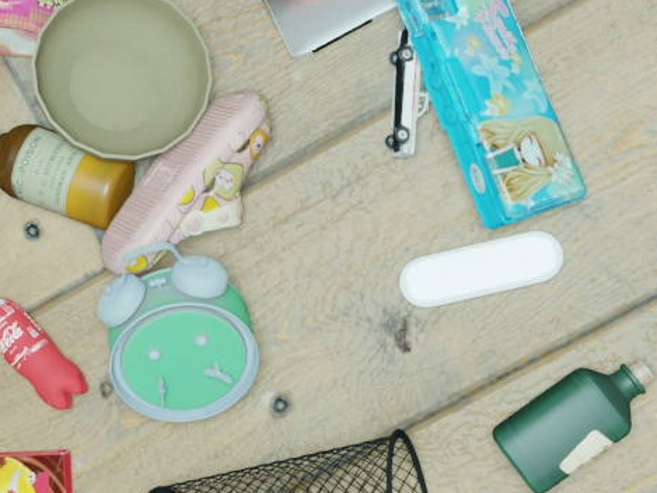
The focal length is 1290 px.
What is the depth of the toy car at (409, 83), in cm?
108.3
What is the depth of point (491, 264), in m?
1.067
